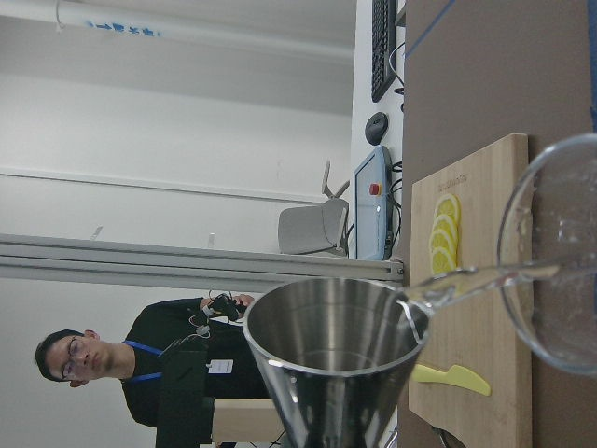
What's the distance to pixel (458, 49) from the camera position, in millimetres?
~587 millimetres

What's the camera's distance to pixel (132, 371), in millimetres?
~1682 millimetres

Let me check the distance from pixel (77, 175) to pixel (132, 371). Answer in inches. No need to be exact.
~53 inches

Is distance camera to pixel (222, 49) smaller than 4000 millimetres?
yes

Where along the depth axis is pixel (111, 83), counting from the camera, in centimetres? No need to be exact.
~261 centimetres

